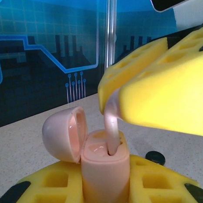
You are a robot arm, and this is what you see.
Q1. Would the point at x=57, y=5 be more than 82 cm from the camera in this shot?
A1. no

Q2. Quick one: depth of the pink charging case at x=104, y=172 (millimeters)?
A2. 65 mm

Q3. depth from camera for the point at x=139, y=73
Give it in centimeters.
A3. 7.0 cm

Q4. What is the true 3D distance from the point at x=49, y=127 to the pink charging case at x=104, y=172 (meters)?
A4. 0.030 m

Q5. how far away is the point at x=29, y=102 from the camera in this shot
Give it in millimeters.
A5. 644 mm

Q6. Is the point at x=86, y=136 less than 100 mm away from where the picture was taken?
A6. yes

